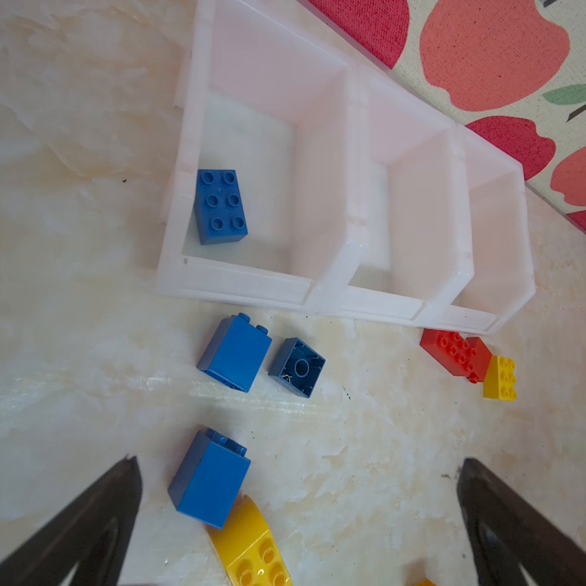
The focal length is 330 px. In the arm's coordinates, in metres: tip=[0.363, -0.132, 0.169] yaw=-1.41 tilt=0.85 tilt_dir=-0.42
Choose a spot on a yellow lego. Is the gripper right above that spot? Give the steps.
Yellow lego: at (244, 544)
Going straight down, the gripper lands at: (182, 410)
Offset right in the image ≈ 0.032 m
Offset up in the image ≈ -0.069 m
Image right, in the arm's axes = (cos(yaw), sin(yaw)) = (cos(-1.41), sin(-1.41)) = (0.160, -0.987)
Image up, in the arm's axes = (-sin(yaw), cos(yaw)) = (0.987, 0.160)
Move = offset right × image right + offset up × image up = 0.032 × (0.160, -0.987) + (-0.069) × (0.987, 0.160) = (-0.063, -0.043) m
Goal = tip + move = (0.363, -0.132) + (-0.063, -0.043) = (0.300, -0.175) m
Length of the move = √((-0.063)² + (-0.043)²) = 0.076 m
Lined up (within 0.02 m)? 0.076 ≥ 0.02, so no
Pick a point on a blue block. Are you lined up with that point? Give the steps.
Blue block: at (212, 470)
Going straight down, the gripper lands at: (182, 410)
Offset right in the image ≈ 0.013 m
Offset up in the image ≈ -0.031 m
Image right, in the arm's axes = (cos(yaw), sin(yaw)) = (cos(-1.41), sin(-1.41)) = (0.160, -0.987)
Image up, in the arm's axes = (-sin(yaw), cos(yaw)) = (0.987, 0.160)
Move = offset right × image right + offset up × image up = 0.013 × (0.160, -0.987) + (-0.031) × (0.987, 0.160) = (-0.029, -0.018) m
Goal = tip + move = (0.363, -0.132) + (-0.029, -0.018) = (0.334, -0.150) m
Length of the move = √((-0.029)² + (-0.018)²) = 0.034 m
Lined up (within 0.02 m)? 0.034 ≥ 0.02, so no
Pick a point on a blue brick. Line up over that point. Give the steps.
Blue brick: at (235, 355)
Going straight down, the gripper lands at: (182, 410)
Offset right in the image ≈ 0.025 m
Offset up in the image ≈ 0.033 m
Image right, in the arm's axes = (cos(yaw), sin(yaw)) = (cos(-1.41), sin(-1.41)) = (0.160, -0.987)
Image up, in the arm's axes = (-sin(yaw), cos(yaw)) = (0.987, 0.160)
Move = offset right × image right + offset up × image up = 0.025 × (0.160, -0.987) + 0.033 × (0.987, 0.160) = (0.037, -0.019) m
Goal = tip + move = (0.363, -0.132) + (0.037, -0.019) = (0.400, -0.151) m
Length of the move = √(0.037² + (-0.019)²) = 0.042 m
Lined up before moving (within 0.02 m)? 0.042 ≥ 0.02, so no
